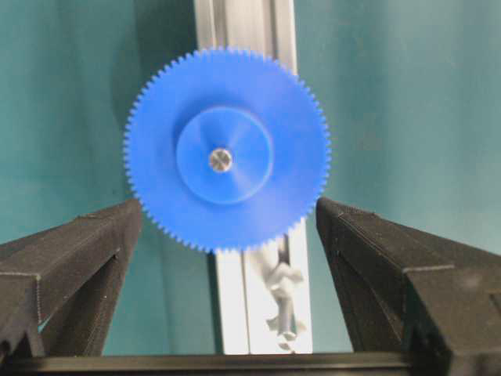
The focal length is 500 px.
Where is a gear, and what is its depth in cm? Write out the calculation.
Location: (169, 181)
Edge pixels: (123, 156), (329, 142)
Apparent size = sqrt((329 - 123)^2 + (156 - 142)^2) = 206 px
Actual size: about 12.5 cm
Distance = focal length * actual size / apparent size = 500 * 12.5 / 206 = 30.3 cm
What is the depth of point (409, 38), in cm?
33.4
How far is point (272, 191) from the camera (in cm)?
30.2
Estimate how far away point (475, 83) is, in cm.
33.6
